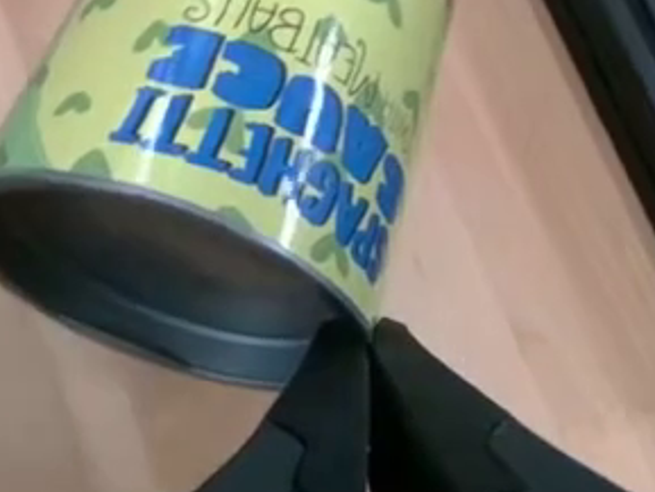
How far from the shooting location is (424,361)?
9.1 cm

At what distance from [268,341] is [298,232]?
4.1cm

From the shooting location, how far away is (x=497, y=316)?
0.186m

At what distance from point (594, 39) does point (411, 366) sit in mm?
152

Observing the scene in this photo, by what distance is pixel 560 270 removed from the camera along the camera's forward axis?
0.193 meters

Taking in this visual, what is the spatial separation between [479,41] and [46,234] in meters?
0.136

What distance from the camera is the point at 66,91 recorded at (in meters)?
0.094

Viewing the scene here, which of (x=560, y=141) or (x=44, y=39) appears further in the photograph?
(x=560, y=141)

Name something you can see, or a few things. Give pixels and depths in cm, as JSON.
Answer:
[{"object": "toppled spaghetti-sauce can", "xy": [252, 87], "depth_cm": 9.2}]

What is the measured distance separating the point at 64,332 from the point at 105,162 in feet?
0.279

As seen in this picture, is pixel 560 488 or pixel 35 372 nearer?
pixel 560 488

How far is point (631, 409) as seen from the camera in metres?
0.188

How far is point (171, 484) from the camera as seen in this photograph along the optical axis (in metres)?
0.158

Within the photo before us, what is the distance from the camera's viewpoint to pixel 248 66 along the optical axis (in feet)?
0.305

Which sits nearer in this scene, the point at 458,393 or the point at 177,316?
the point at 458,393

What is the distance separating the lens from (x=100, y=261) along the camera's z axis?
0.397 ft

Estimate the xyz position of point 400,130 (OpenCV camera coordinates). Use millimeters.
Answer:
(10, -17, 108)

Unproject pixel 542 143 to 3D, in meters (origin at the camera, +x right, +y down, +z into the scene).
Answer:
(0.058, -0.027, 0.201)
